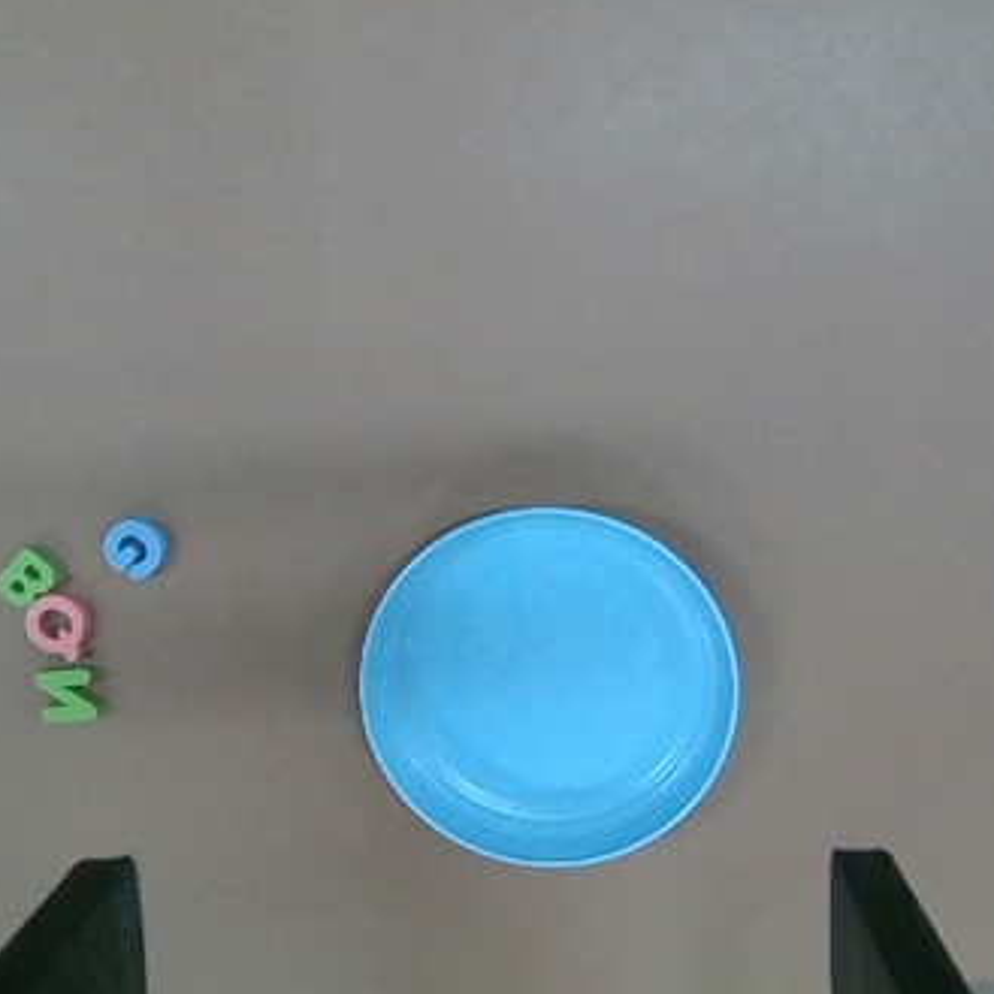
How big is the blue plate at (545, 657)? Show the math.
Actual size ≈ 19.7 cm
Edge pixels: (361, 687), (738, 687)
Size in the image = 738 − 361 = 377 px
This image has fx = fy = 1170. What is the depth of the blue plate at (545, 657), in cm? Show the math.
Depth = focal length × actual size / size in the image = 1170 × 19.7 / 377 = 61.1 cm
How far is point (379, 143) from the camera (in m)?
0.59
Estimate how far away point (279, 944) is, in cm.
66.4
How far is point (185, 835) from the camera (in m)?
0.66
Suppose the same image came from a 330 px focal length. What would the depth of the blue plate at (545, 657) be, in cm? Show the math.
Depth = focal length × actual size / size in the image = 330 × 19.7 / 377 = 17.2 cm
